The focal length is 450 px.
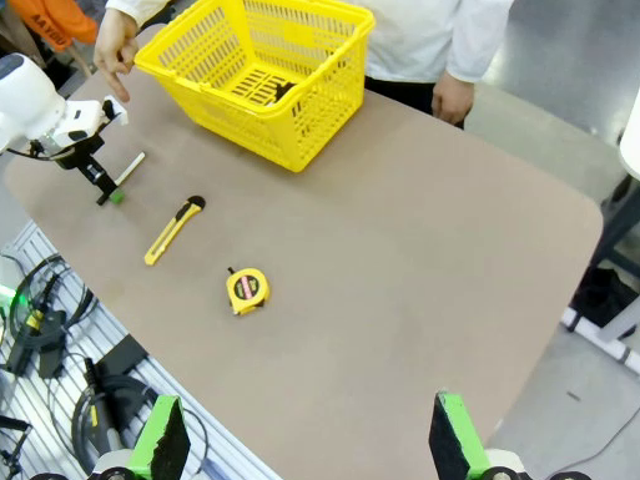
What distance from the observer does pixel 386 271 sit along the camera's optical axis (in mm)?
637

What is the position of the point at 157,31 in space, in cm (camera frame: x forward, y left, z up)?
(108.9, 43.2, 57.0)

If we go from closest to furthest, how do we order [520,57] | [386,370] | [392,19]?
[386,370], [392,19], [520,57]

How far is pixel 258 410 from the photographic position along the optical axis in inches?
22.52

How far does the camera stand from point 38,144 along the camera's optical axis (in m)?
0.634

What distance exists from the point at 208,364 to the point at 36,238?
2.315 ft

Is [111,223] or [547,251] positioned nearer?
[547,251]

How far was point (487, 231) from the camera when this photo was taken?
2.093 feet

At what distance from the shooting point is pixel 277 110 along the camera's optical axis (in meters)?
0.565

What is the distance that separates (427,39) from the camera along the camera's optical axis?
0.768 metres

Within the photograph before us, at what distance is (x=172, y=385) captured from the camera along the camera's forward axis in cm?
75.2

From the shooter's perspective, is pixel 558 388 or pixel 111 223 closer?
pixel 111 223

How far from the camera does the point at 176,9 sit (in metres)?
2.835

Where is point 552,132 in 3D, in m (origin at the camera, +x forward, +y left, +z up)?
(1.827, -1.042, 0.493)

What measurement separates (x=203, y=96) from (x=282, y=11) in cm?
24.0

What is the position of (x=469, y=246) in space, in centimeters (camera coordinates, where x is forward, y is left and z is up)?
(63.1, -21.5, -0.7)

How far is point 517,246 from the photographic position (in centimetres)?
61.8

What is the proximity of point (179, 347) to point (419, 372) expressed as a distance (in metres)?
0.347

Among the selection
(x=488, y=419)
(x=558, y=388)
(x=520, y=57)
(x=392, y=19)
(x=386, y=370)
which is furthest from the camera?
(x=520, y=57)

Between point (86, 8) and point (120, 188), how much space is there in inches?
135.87

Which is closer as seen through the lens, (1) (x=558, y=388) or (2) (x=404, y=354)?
(2) (x=404, y=354)

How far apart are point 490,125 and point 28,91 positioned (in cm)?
181.4

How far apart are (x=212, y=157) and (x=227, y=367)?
1.269 ft
